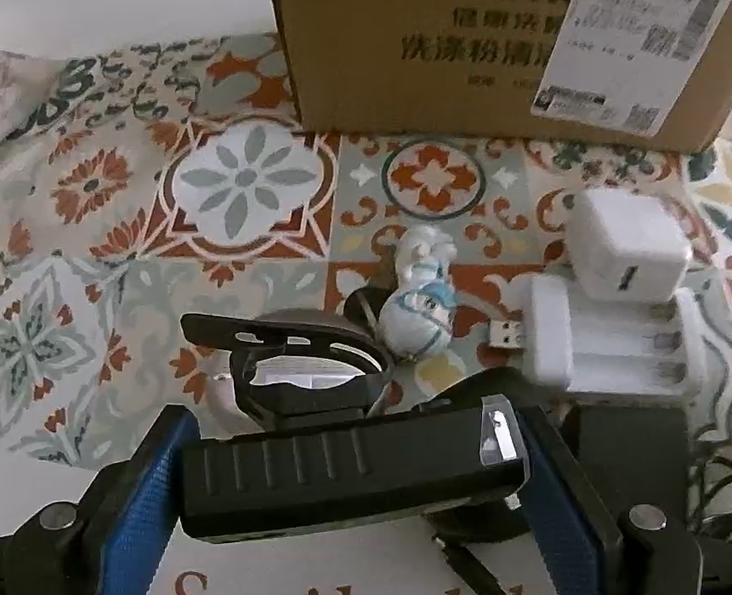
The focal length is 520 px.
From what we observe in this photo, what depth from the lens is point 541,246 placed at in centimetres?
22.4

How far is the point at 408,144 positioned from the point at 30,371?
0.707ft

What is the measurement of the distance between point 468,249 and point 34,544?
19.8cm

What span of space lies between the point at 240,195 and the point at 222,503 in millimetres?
184

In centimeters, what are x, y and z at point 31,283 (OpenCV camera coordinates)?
(-16.9, -0.6, 22.5)

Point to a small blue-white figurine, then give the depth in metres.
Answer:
[422,297], 0.183 metres

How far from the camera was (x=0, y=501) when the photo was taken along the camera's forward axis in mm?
171

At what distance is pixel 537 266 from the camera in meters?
0.219

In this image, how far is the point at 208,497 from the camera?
0.293 ft

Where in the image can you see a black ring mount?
(298, 374)

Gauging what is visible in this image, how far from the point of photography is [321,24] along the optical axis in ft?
0.641

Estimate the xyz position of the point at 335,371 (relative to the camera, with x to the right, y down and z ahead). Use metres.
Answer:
(-0.007, 0.017, 0.120)

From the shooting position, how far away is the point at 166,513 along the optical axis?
88 millimetres

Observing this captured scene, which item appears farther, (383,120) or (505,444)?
(383,120)

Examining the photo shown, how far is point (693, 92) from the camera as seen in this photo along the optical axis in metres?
0.206

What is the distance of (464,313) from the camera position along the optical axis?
0.209m

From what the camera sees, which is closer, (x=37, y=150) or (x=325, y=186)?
(x=325, y=186)

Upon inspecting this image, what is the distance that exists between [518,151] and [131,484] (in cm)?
23.5

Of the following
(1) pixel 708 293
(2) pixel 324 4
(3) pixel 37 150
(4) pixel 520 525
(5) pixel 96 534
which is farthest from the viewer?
(3) pixel 37 150
